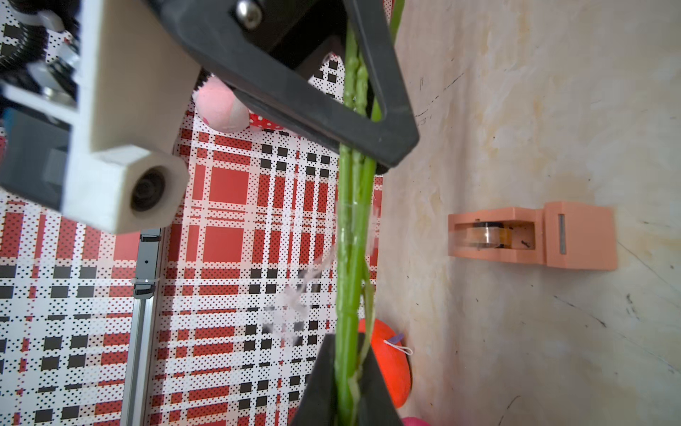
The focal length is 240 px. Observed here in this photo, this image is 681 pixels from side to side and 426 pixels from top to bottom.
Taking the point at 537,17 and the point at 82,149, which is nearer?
the point at 82,149

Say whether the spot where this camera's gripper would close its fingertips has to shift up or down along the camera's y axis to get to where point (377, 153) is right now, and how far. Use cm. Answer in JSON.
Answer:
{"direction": "up", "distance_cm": 6.7}

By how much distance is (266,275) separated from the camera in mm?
526

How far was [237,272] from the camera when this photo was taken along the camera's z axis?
19.89 inches

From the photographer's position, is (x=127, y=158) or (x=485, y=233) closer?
(x=127, y=158)

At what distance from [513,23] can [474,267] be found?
272 mm

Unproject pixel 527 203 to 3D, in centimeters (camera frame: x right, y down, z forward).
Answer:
(18.7, -0.6, 24.5)

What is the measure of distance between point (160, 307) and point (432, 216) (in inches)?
20.44

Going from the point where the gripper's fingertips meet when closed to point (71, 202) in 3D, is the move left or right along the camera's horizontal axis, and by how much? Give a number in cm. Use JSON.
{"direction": "left", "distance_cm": 9.1}

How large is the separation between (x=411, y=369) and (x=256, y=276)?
0.346 m

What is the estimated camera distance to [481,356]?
0.281 metres

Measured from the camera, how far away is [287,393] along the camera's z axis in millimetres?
532

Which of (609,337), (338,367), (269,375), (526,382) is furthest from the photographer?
(269,375)

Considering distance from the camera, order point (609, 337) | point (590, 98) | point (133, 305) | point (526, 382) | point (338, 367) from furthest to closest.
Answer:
point (133, 305) → point (526, 382) → point (590, 98) → point (609, 337) → point (338, 367)

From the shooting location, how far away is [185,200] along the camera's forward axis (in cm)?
47.4

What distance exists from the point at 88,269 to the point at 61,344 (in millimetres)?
121

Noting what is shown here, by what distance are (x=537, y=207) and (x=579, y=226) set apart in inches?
2.84

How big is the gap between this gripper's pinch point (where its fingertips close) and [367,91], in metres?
0.091

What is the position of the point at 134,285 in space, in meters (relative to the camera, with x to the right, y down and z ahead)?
(-0.362, 0.122, 0.412)

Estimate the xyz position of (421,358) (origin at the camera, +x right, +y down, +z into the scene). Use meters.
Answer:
(0.122, 0.220, 0.382)

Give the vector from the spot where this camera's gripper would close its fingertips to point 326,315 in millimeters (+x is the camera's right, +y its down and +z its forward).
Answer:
(-43, 182, 475)

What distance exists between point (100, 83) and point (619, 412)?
0.337m

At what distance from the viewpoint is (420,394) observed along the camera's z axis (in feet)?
1.234

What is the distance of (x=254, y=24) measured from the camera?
0.070 m

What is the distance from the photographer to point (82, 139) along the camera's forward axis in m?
0.077

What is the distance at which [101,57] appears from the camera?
7.0cm

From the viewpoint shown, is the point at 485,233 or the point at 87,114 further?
the point at 485,233
